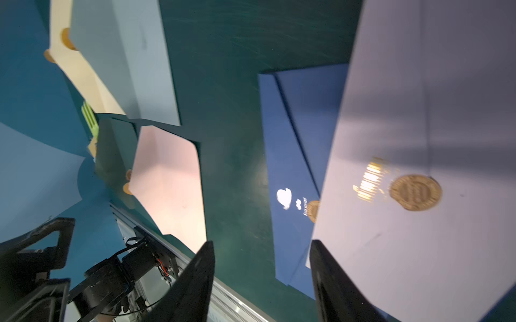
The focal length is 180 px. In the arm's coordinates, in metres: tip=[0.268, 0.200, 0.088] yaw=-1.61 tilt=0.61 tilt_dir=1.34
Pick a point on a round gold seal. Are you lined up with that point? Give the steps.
Round gold seal: at (416, 191)
Spot straight below the gripper: (312, 184)
Gap right in the image ≈ 0.066 m
Gap up in the image ≈ 0.017 m, after correcting for the viewing angle (in raw pixels, the point is below the landing spot)
Image right, in the arm's axes = (cos(yaw), sin(yaw)) = (cos(-1.61), sin(-1.61)) = (-0.039, -0.999)
Image up, in the arm's axes = (-sin(yaw), cos(yaw)) = (0.999, -0.039)
Move = gap right · image right + gap up · image up = 0.066 · (-0.039, -0.999) + 0.017 · (0.999, -0.039) = (0.014, -0.067) m
Target = tip + move = (0.268, 0.200) + (0.014, -0.067) = (0.282, 0.133) m
Length of the move = √(0.014² + (-0.067)²) = 0.068 m
Lined up (within 0.02 m)? 0.068 ≥ 0.02, so no
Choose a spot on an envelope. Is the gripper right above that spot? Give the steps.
Envelope: at (301, 94)
Spot straight below the gripper: (312, 184)
Gap right in the image ≈ -0.016 m
Gap up in the image ≈ 0.069 m
Image right, in the arm's axes = (cos(yaw), sin(yaw)) = (cos(-1.61), sin(-1.61)) = (-0.039, -0.999)
Image up, in the arm's axes = (-sin(yaw), cos(yaw)) = (0.999, -0.039)
Move = gap right · image right + gap up · image up = -0.016 · (-0.039, -0.999) + 0.069 · (0.999, -0.039) = (0.070, 0.013) m
Target = tip + move = (0.268, 0.200) + (0.070, 0.013) = (0.338, 0.213) m
Length of the move = √(0.070² + 0.013²) = 0.071 m
Lined up (within 0.02 m)? 0.071 ≥ 0.02, so no
